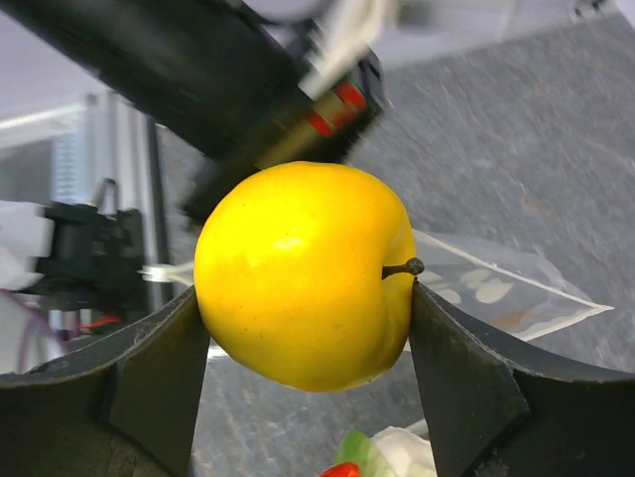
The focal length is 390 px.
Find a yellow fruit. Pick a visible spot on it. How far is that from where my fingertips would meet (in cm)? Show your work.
Where the fingertips would meet: pixel (310, 293), depth ≈ 14.9 cm
Yellow fruit: pixel (296, 247), depth ≈ 10.7 cm
Ahead = object depth − fingertip depth = 10.7 − 14.9 = -4.2 cm
Right of the fingertips ≈ -0.4 cm
Down from the fingertips ≈ -1.8 cm
Distance = √(ahead² + right² + down²) = √((-4.2)² + (-0.4)² + (-1.8)²) = 4.6 cm
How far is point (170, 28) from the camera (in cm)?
12.7
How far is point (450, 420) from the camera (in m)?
0.101
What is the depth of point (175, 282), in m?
0.462
